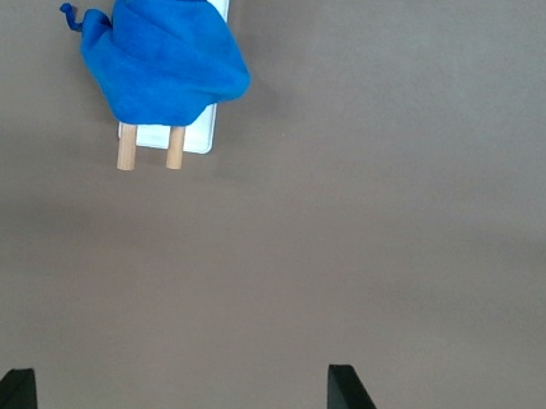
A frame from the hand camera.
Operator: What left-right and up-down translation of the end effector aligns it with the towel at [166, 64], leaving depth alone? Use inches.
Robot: For the TCP to aim directly at the towel at [166, 64], the required in-plane correction is 1.2 in left and 5.7 in up.
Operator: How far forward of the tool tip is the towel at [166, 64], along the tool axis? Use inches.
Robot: Moving straight along its axis, the tool tip reaches the level of the towel at [166, 64] after 10.3 in.
